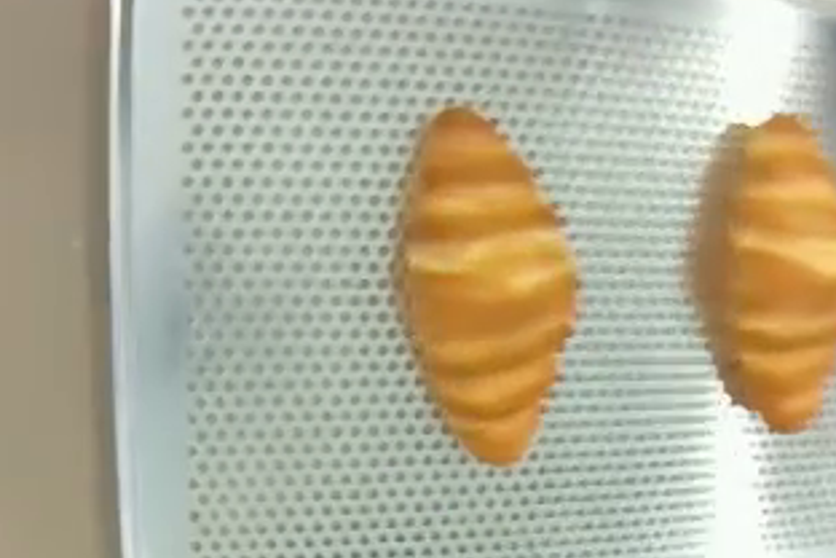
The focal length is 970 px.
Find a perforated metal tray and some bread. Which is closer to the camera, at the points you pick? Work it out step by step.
Perforated metal tray: at (304, 508), depth ≈ 41.2 cm
Bread: at (483, 248), depth ≈ 36.5 cm
Compare the depths: 36.5 < 41.2
Closer to the camera: bread
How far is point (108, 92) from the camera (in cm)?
37.2
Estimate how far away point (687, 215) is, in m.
0.42
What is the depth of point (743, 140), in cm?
42.5
